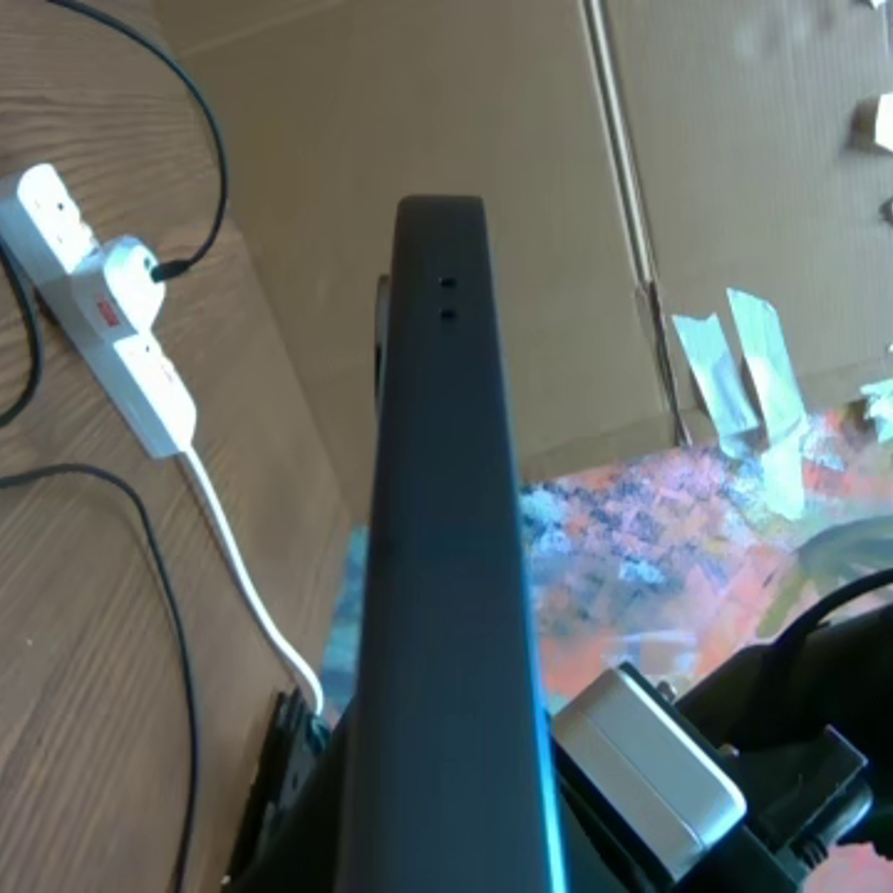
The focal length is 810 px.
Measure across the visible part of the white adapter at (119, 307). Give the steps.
Physical size ≈ 19.8 cm
Opposite edges: (25, 171), (195, 418)
Apparent size = √((195 − 25)² + (418 − 171)²) = 300 px
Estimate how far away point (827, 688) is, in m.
0.23
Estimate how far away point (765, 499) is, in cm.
107.1
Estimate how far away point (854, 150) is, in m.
0.89
